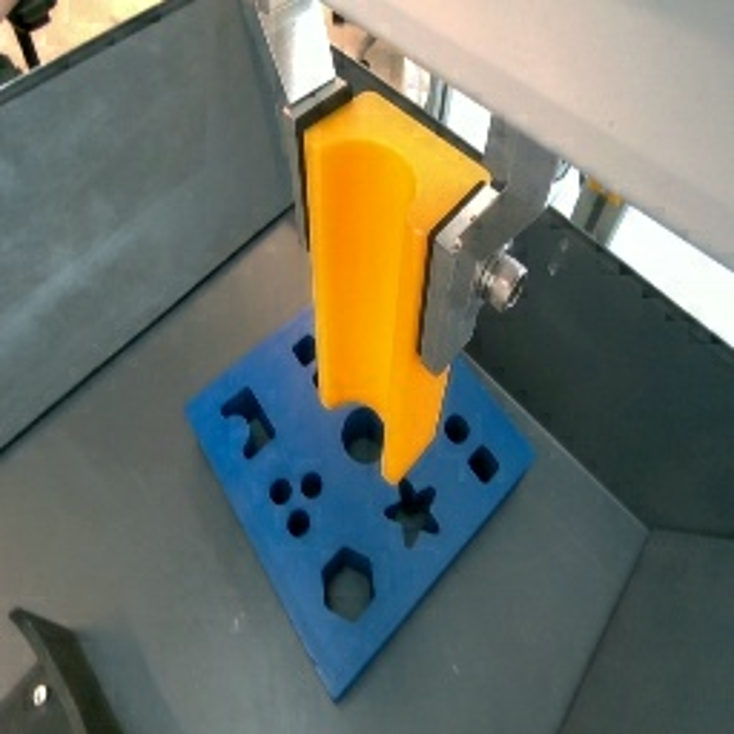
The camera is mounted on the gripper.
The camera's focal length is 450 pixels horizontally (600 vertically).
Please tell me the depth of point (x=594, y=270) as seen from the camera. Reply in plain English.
Looking through the camera, point (x=594, y=270) is about 37.8cm away.
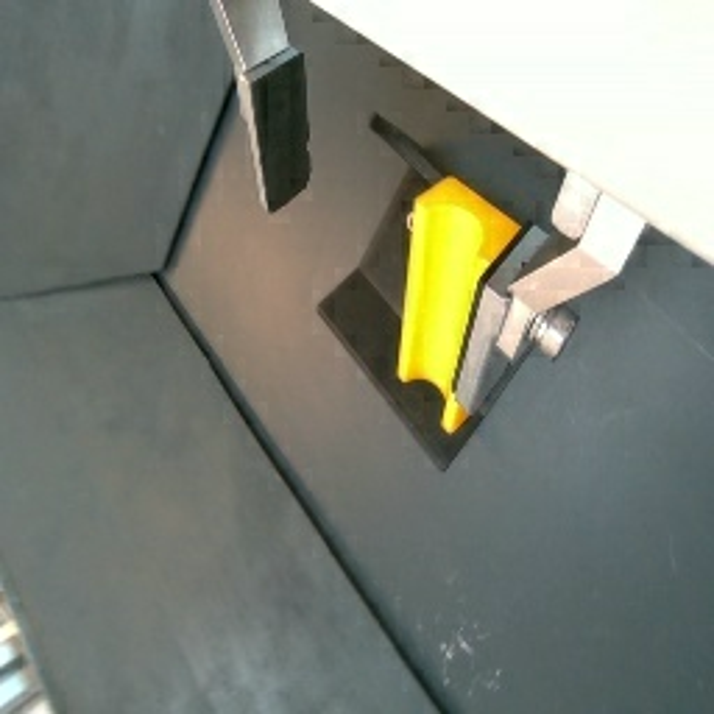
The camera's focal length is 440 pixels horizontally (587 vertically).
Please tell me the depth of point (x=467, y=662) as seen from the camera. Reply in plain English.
Looking through the camera, point (x=467, y=662) is about 31.3cm away.
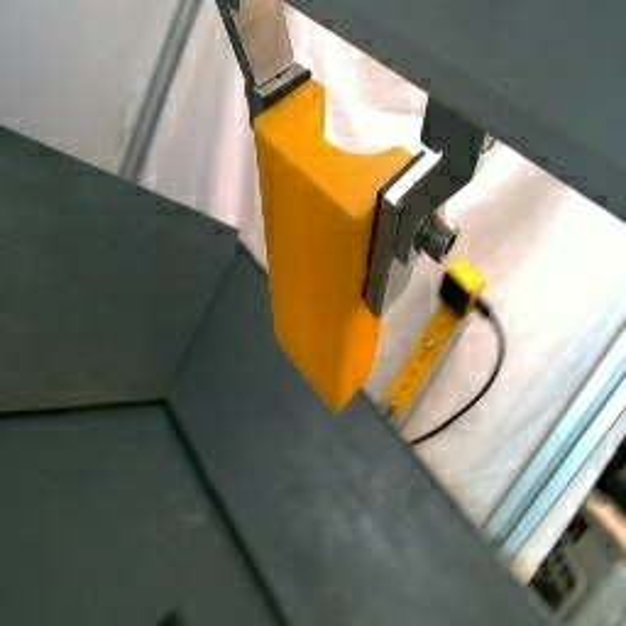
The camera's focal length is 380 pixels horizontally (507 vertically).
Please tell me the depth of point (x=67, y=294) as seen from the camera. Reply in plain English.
Looking through the camera, point (x=67, y=294) is about 40.4cm away.
